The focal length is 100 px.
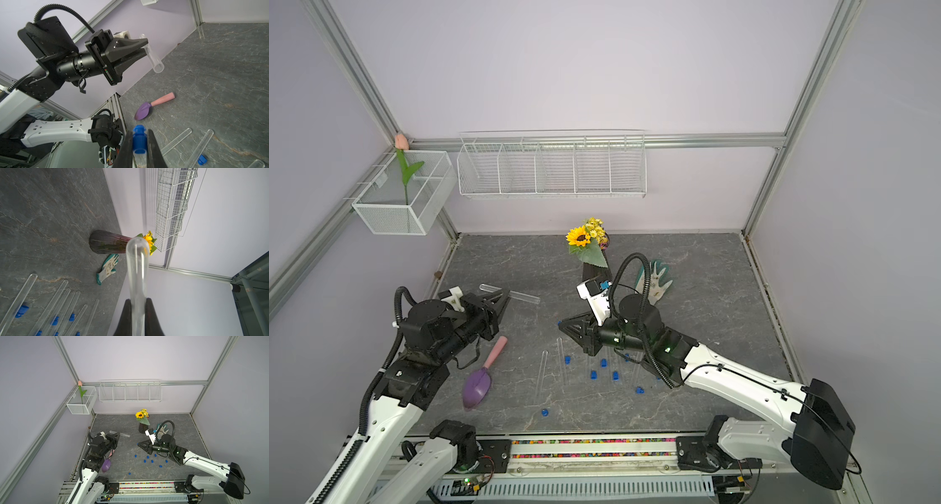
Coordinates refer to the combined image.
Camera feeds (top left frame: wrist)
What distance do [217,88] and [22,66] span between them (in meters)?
0.824

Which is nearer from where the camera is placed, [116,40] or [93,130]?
[116,40]

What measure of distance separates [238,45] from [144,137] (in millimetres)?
539

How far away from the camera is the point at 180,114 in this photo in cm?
36.6

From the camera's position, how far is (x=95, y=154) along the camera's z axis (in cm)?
49.2

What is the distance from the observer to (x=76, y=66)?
0.204 metres

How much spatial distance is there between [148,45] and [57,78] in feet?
0.631

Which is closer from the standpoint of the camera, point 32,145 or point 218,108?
point 218,108

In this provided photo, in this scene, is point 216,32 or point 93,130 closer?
point 93,130

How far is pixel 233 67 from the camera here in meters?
0.351

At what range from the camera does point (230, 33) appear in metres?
0.439

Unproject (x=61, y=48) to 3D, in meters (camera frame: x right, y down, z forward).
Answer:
(-0.139, -0.064, 0.199)

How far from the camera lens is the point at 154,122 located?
0.409m

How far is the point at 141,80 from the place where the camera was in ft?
2.079

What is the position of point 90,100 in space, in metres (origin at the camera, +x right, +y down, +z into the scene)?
(-0.291, 0.101, 0.691)

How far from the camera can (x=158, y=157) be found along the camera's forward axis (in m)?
0.068

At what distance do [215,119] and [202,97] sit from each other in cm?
8.0
